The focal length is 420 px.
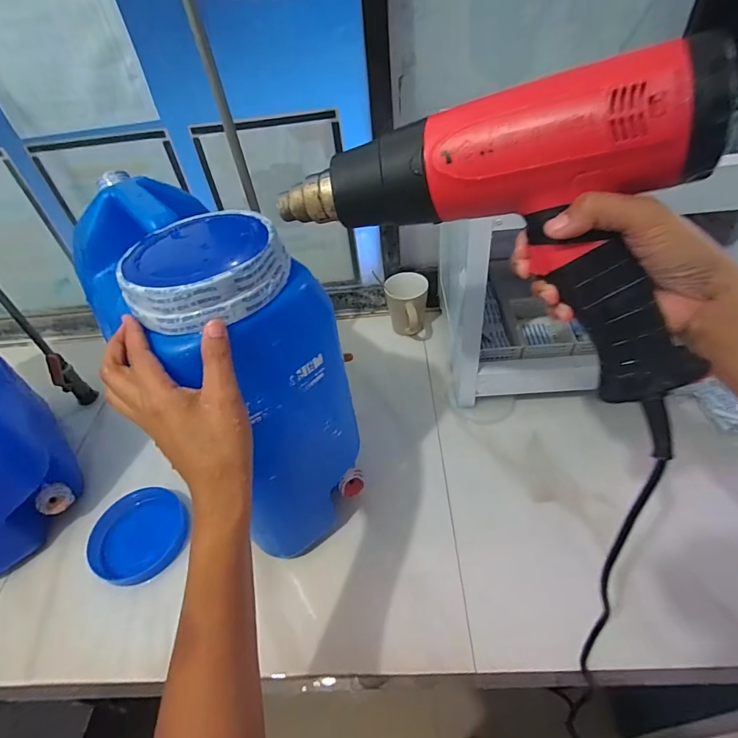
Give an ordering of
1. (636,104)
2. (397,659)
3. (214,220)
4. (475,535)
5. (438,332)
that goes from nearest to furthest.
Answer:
(636,104) → (214,220) → (397,659) → (475,535) → (438,332)

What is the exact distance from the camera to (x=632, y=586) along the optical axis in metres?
0.501

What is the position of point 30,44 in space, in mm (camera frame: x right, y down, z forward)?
(-460, -442, 553)

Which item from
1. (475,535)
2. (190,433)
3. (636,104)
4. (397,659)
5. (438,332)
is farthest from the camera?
(438,332)

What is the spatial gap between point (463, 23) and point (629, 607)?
77.9 centimetres

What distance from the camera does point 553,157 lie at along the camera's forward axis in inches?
8.84

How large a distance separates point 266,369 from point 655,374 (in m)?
0.270

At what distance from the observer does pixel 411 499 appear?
0.596 metres

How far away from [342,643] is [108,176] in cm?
57.3

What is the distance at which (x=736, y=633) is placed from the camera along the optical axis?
0.452 m

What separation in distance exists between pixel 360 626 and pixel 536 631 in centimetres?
19.7

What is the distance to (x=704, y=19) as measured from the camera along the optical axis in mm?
555

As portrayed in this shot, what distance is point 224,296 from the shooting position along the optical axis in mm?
292

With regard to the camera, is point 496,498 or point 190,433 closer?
point 190,433

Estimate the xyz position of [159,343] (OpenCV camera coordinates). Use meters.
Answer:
(-0.152, -0.019, 0.305)

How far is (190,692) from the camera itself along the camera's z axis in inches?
10.78

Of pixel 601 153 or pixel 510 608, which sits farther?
pixel 510 608

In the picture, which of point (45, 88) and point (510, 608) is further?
point (45, 88)

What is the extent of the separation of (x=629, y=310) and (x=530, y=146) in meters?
0.110

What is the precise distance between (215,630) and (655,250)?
1.146 ft

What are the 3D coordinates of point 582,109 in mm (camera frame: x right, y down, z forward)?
(109, -133, 213)

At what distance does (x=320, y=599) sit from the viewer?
1.715 ft

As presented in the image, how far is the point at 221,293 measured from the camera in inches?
11.39
